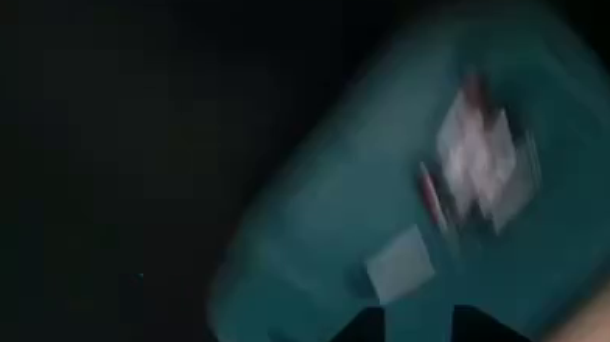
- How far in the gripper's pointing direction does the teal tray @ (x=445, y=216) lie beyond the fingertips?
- 4.5 inches ahead.
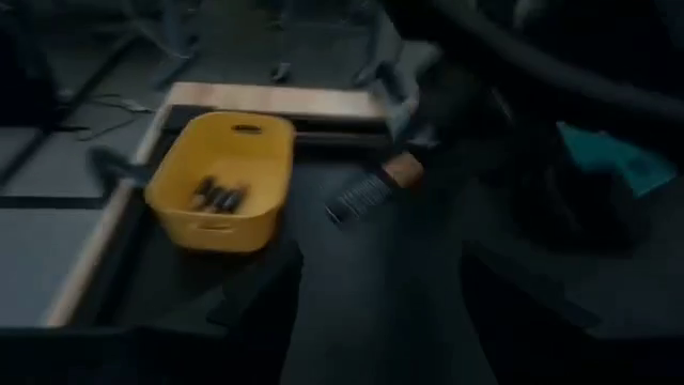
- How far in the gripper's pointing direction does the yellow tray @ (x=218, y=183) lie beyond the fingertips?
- 9.3 inches ahead.
